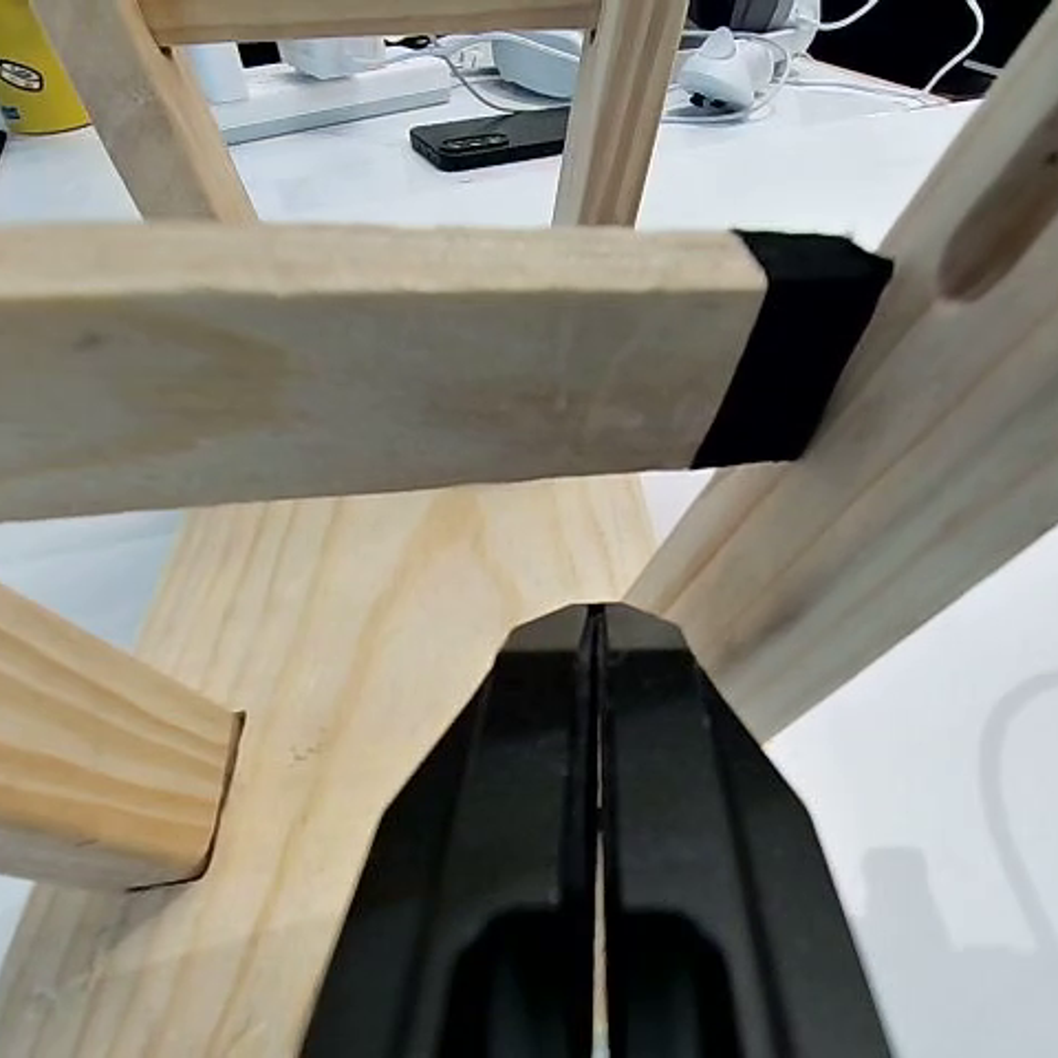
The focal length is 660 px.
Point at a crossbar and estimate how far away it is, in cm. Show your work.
Pixel: (311, 362)
Opposite edges: (314, 226), (320, 495)
Size in the image = sqrt((320 - 314)^2 + (495 - 226)^2) = 269 px
True size ≈ 2.6 cm
Depth = focal length * true size / size in the image = 660 * 2.6 / 269 = 6.4 cm
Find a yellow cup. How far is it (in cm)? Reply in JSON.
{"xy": [5, 67], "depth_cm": 48.6}
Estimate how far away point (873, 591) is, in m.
0.089
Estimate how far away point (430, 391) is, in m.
0.064
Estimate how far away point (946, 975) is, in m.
0.142
